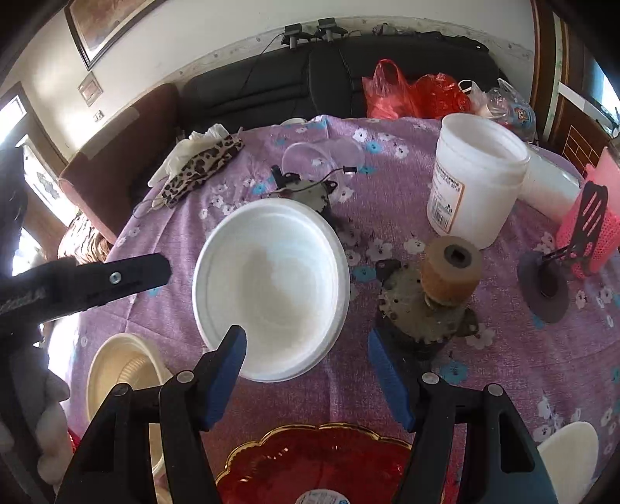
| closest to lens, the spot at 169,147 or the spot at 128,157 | the spot at 128,157 |
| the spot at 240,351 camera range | 102 mm |
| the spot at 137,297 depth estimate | 260 mm |
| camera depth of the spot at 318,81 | 865 mm |
